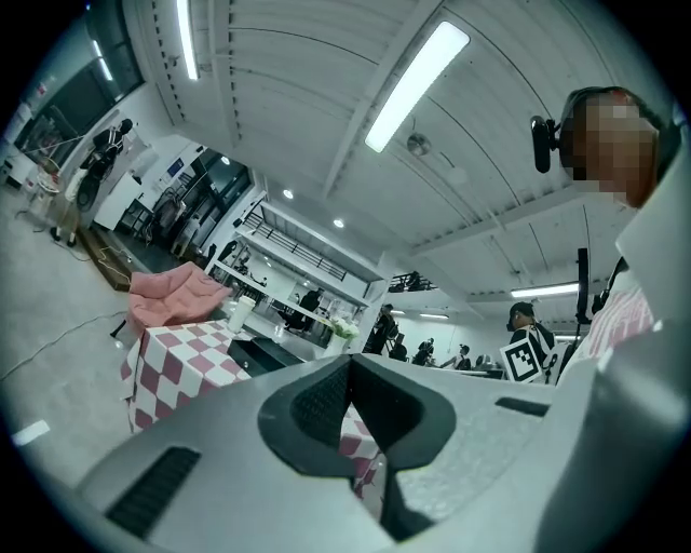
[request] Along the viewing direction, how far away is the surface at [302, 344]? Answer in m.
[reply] 1.42 m
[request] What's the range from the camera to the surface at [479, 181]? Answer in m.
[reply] 1.35 m
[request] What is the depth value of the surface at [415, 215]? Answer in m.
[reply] 2.33 m
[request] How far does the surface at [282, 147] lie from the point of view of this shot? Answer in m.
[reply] 2.09 m
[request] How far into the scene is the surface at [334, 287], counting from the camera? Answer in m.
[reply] 2.05 m
